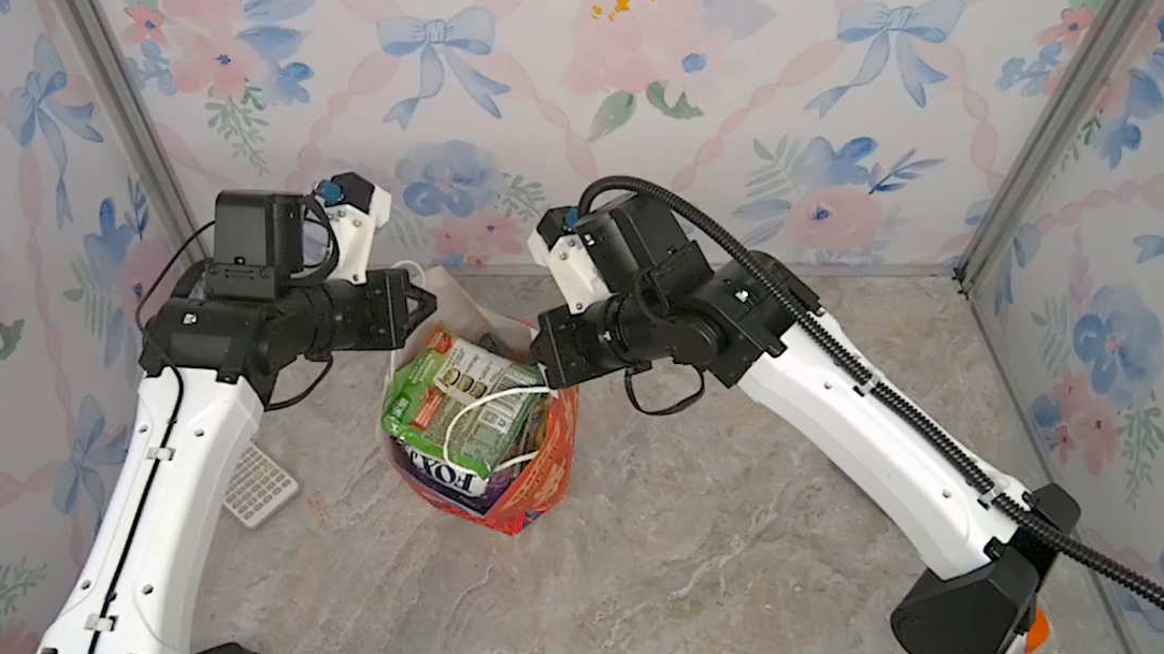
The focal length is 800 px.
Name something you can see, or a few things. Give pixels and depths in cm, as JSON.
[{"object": "black corrugated cable", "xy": [805, 288], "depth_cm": 53.5}, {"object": "white calculator", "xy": [260, 487], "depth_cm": 98.2}]
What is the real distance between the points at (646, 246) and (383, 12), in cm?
58.4
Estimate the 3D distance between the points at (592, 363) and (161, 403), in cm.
32.7
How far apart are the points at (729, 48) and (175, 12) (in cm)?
66.9
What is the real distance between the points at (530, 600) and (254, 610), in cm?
31.0
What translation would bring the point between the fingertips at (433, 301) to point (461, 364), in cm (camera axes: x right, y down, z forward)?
2.3, 6.0, 3.6
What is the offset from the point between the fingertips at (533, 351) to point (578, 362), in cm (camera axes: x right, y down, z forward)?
3.8, 0.9, -9.5
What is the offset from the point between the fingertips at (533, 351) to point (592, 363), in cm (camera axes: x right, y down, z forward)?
5.0, 1.0, -9.4
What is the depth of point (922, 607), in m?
0.51
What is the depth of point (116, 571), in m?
0.43
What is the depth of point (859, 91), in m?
1.04
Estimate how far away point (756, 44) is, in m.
0.99
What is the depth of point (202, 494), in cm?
46.7
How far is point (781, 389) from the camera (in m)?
0.52
